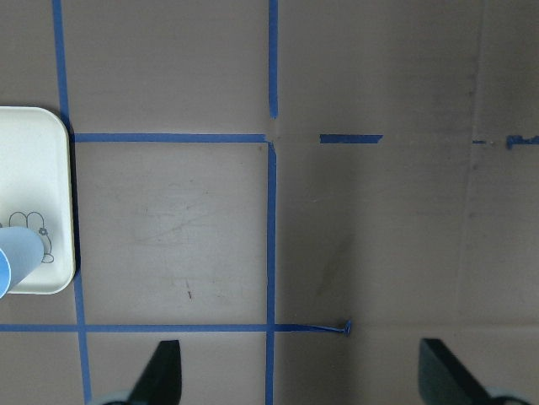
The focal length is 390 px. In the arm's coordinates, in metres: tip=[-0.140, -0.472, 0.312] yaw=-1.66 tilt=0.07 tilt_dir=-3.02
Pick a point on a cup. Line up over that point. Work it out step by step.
Cup: at (21, 245)
Spot straight below the gripper: (278, 207)
Gap right in the image ≈ -0.287 m
Gap up in the image ≈ -0.032 m
Image right, in the arm's axes = (cos(yaw), sin(yaw)) = (cos(-1.66), sin(-1.66)) = (-0.089, -0.996)
Image up, in the arm's axes = (-sin(yaw), cos(yaw)) = (0.996, -0.089)
Move = gap right × image right + gap up × image up = -0.287 × (-0.089, -0.996) + (-0.032) × (0.996, -0.089) = (-0.006, 0.289) m
New position = tip + move = (-0.140, -0.472) + (-0.006, 0.289) = (-0.146, -0.183) m
Length of the move = √((-0.006)² + 0.289²) = 0.289 m
Lined up already (within 0.02 m)? 0.289 ≥ 0.02, so no
